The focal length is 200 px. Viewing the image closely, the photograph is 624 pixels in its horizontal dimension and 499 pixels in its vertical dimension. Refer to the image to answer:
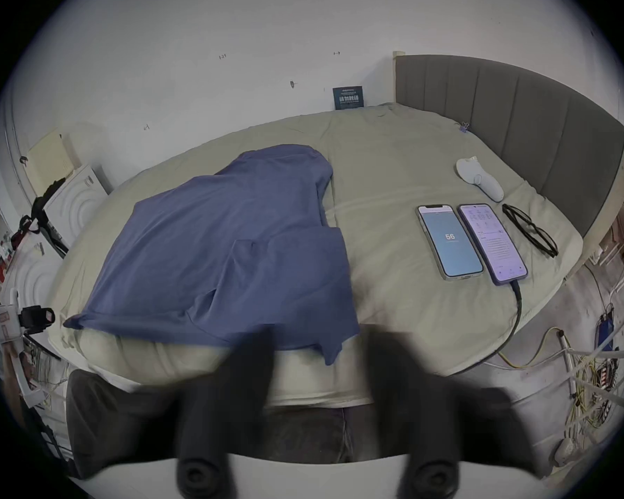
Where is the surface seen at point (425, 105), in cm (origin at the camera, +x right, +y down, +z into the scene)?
(49.0, -62.4, 61.2)

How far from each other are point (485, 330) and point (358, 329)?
16.2 centimetres

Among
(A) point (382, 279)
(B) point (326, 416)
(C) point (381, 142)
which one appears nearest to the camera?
(B) point (326, 416)

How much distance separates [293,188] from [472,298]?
0.35 m

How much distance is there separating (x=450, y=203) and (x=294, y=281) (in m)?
0.31

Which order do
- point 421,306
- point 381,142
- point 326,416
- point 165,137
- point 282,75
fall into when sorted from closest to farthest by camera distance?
point 326,416
point 421,306
point 381,142
point 282,75
point 165,137

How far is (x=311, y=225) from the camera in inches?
11.81

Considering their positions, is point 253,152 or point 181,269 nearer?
point 181,269

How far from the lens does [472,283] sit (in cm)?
20.5

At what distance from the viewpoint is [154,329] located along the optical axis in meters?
0.21

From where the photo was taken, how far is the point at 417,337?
183 mm

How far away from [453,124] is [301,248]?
67.5 cm

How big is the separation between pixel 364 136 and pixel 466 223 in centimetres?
40.1

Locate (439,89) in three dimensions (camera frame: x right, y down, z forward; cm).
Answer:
(48.7, -61.5, 48.4)

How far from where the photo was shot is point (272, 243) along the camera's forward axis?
27.7 cm

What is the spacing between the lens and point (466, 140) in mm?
405

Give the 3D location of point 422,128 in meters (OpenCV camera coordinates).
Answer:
(0.358, -0.392, 0.497)

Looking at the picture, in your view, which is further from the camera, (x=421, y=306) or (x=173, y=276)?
(x=173, y=276)

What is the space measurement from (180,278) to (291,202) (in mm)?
236

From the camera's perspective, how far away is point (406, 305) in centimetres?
20.9

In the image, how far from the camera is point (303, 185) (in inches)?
14.78

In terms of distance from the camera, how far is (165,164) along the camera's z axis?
85.1 cm
